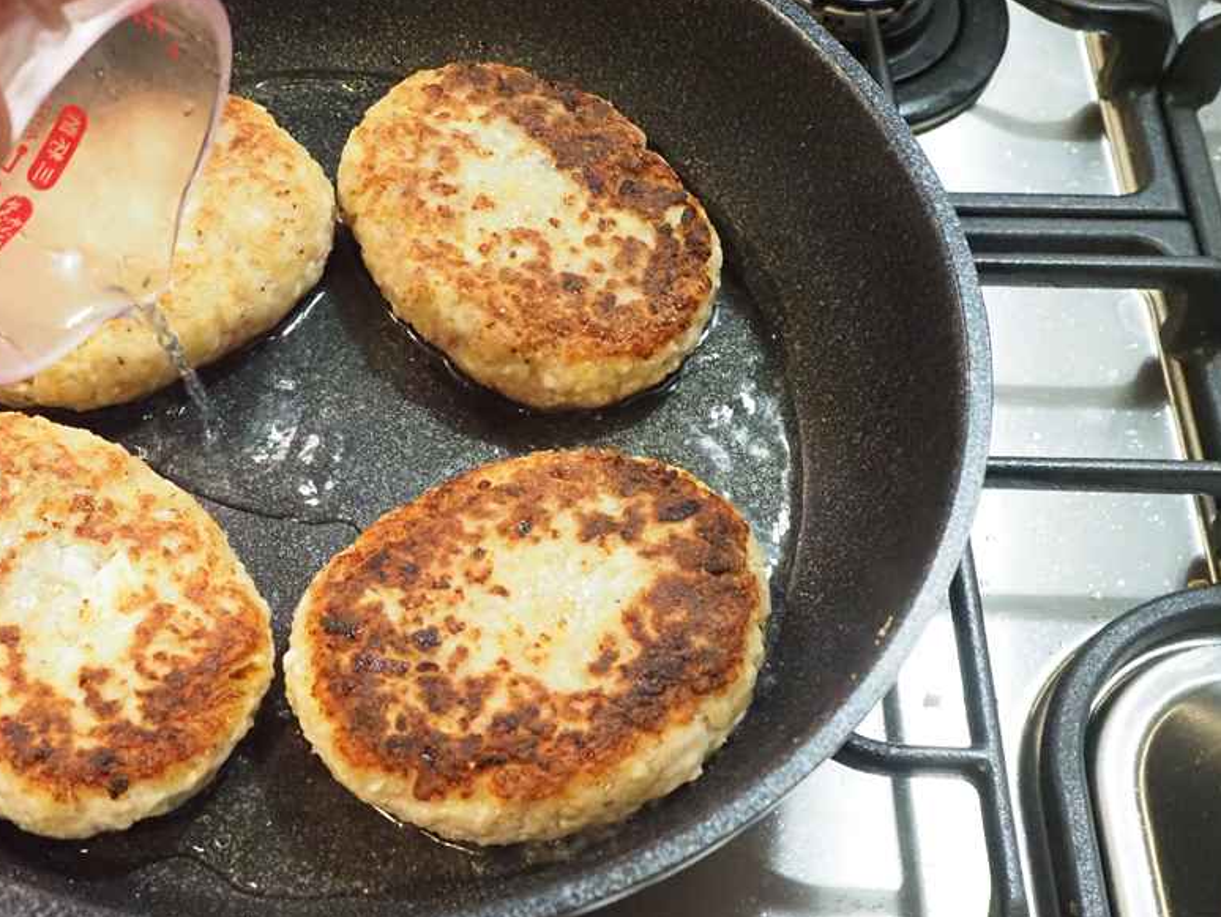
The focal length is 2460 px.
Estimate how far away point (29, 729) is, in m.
0.451
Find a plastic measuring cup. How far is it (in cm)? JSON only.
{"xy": [49, 188], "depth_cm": 48.6}
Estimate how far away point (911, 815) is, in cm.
46.3
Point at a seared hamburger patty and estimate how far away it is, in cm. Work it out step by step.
Location: (530, 647)
Opposite edges: (300, 718), (762, 572)
Size in the image = √((762 - 300)² + (718 - 572)²) = 485 px
True size ≈ 9.1 cm
Depth = focal length · true size / size in the image = 2460 · 9.1 / 485 = 46.2 cm
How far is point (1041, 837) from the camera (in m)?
0.452
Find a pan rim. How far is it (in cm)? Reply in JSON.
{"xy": [526, 889], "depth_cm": 41.2}
